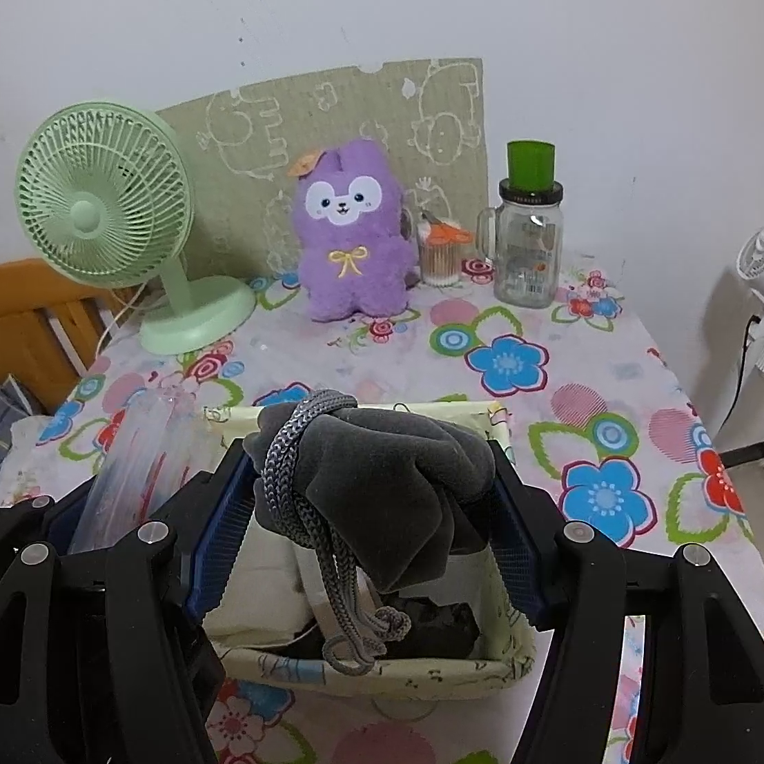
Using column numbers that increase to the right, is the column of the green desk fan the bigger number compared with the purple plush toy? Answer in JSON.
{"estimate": "no"}
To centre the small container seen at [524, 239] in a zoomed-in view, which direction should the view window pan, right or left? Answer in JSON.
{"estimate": "right"}
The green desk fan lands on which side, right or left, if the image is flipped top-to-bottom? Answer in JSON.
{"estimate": "left"}
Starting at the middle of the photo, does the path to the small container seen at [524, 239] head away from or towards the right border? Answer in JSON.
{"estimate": "towards"}
